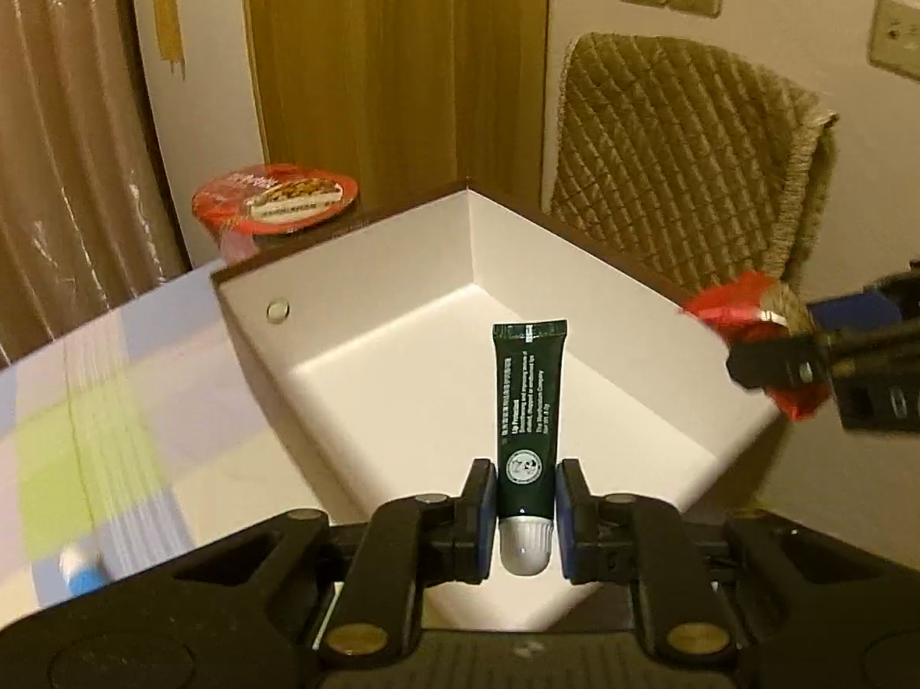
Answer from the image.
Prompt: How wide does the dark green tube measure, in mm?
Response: Around 14 mm across.

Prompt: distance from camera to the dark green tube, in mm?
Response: It's about 155 mm away.

